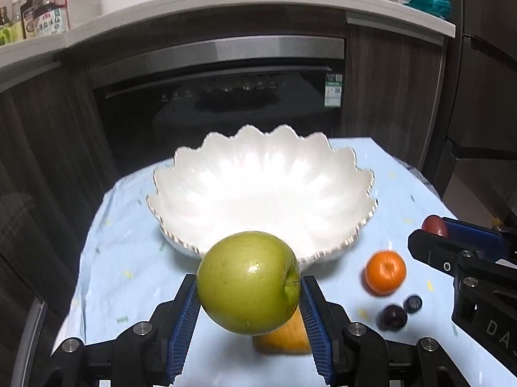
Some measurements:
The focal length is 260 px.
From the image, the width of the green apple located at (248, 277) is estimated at 4 cm.
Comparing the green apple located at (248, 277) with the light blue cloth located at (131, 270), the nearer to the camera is the green apple.
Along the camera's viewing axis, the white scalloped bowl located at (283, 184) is 39 cm out.
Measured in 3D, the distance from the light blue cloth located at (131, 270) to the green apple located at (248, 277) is 24 cm.
